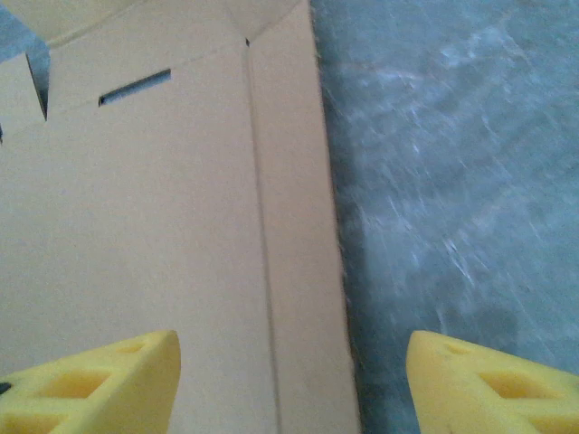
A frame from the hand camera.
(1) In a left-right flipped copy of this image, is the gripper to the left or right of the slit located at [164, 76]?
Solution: left
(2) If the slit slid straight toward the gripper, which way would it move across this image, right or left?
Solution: right
